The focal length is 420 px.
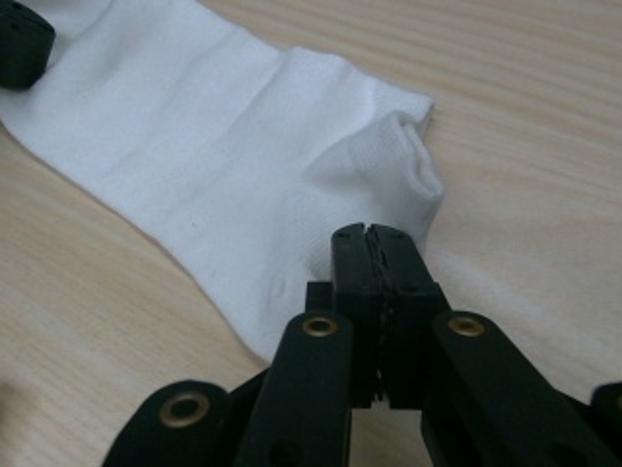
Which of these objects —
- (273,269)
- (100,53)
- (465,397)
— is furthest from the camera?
(100,53)

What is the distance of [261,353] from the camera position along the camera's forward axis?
0.092 metres

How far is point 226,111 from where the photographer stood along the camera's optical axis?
0.133 meters

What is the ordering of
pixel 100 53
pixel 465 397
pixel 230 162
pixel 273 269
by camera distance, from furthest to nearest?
1. pixel 100 53
2. pixel 230 162
3. pixel 273 269
4. pixel 465 397

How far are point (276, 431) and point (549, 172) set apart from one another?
0.114 m

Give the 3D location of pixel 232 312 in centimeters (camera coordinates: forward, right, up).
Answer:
(10.4, -1.9, -1.9)

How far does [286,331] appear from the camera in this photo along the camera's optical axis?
0.068m

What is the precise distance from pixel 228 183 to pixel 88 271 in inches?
2.02

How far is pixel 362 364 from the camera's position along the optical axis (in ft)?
0.248

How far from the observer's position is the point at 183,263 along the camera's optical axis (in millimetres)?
115

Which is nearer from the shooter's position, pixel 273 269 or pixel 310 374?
pixel 310 374

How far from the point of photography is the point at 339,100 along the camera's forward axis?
122 mm

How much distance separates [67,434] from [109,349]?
0.072 feet

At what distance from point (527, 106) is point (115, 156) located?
0.435 feet

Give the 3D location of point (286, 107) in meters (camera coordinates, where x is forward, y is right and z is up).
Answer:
(0.125, -0.007, 0.037)

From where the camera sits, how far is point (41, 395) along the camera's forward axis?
0.372 ft

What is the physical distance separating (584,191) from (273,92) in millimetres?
97

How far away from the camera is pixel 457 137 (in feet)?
0.436

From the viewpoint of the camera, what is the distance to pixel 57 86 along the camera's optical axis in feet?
0.500

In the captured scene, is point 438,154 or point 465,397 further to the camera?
point 438,154

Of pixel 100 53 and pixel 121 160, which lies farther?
pixel 100 53

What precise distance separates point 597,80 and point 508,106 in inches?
1.27

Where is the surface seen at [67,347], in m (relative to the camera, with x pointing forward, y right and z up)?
(0.118, -0.067, -0.031)
